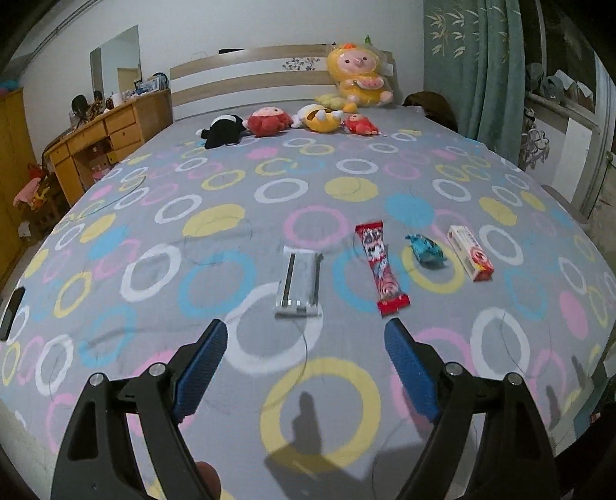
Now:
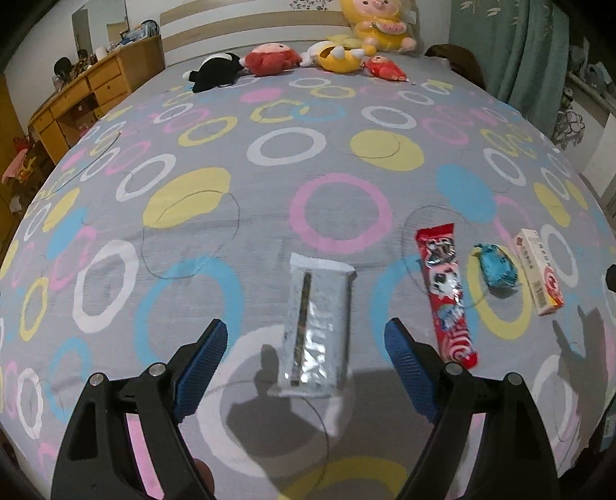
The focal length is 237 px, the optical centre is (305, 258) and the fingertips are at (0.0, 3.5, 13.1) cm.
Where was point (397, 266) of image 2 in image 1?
[349, 251]
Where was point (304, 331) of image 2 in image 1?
[290, 280]
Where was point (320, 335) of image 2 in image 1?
[299, 282]
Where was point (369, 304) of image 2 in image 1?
[333, 272]
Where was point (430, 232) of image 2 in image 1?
[365, 226]
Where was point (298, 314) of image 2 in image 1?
[287, 273]
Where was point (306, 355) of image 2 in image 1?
[291, 291]
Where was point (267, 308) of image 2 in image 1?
[269, 275]
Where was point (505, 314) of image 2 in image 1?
[436, 278]
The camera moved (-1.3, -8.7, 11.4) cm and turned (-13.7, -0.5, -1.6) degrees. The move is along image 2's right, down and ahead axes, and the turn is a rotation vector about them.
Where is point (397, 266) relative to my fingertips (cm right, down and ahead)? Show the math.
Same point in image 1: (349, 251)
Lens distortion: small
With the camera's turn undone = (349, 251) rotated by (13.7, 0.5, 1.6) degrees = (354, 194)
Shift in y = 194 - 266 = -72 px
Pixels from centre = 194 - 258 = -64 px
Depth = (focal length * move down - pixels from centre * move ahead) / shift = (237 * (-8.7) - (-64) * 11.4) / (-72) = (-2061.9 - (-729.6)) / (-72) = -1332.3 / (-72) = 18.5 cm
Right of the camera ~ 7.6 cm
Down from the camera ~ 0.6 cm
From the fingertips = (right, down, depth) - fingertips = (7.6, 0.6, 18.5) - (0.0, 3.5, 13.1) = (7.6, -2.9, 5.4) cm
If I closed now, would that point be between the fingertips? no
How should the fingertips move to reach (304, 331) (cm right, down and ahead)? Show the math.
Same point in image 1: (290, 280)
Lens distortion: small
With the camera's turn undone = (290, 280) rotated by (13.7, 0.5, 1.6) degrees = (292, 223)
Shift in y = 223 - 331 = -108 px
Pixels from centre = 223 - 258 = -35 px
Depth = (focal length * move down - pixels from centre * move ahead) / shift = (237 * (-8.7) - (-35) * 11.4) / (-108) = (-2061.9 - (-399)) / (-108) = -1662.9 / (-108) = 15.4 cm
Right of the camera ~ -0.1 cm
Down from the camera ~ 4.9 cm
From the fingertips = (right, down, depth) - fingertips = (-0.1, 4.9, 15.4) - (0.0, 3.5, 13.1) = (-0.1, 1.4, 2.3) cm
If I closed now, would that point be between the fingertips? no
